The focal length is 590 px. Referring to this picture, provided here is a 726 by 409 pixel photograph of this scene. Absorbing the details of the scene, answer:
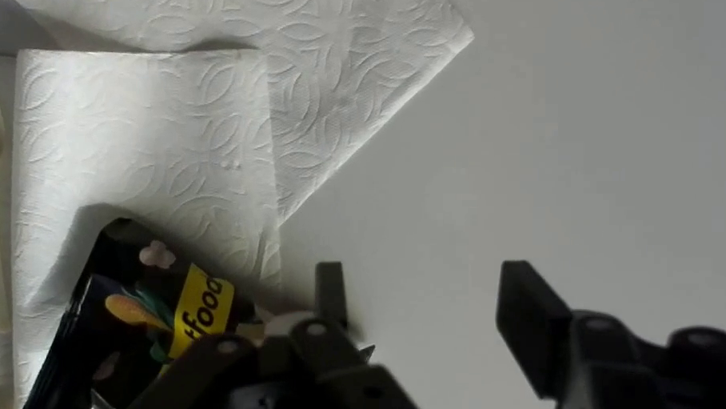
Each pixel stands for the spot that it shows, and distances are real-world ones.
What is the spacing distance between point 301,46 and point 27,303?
217 millimetres

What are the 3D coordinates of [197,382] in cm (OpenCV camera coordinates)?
(-3.0, 3.2, 10.3)

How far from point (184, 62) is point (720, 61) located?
0.334 meters

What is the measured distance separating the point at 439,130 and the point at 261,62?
116 mm

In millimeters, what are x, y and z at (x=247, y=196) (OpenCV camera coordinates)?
(-71, -5, 355)

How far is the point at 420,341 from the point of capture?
0.382 m

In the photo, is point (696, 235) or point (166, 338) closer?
point (166, 338)

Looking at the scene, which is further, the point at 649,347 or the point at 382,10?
the point at 382,10

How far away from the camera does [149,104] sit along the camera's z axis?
0.339 metres

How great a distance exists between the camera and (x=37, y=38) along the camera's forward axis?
32.6cm

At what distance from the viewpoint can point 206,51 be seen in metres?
0.341

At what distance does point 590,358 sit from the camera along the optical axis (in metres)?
0.112

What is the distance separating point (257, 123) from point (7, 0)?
0.508 feet

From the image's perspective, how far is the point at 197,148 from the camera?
0.347 meters

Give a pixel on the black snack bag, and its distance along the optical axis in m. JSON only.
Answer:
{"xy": [123, 322], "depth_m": 0.314}

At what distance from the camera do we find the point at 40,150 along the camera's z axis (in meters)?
0.302

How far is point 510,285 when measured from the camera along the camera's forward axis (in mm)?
163

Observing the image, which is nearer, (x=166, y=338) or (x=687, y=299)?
(x=166, y=338)
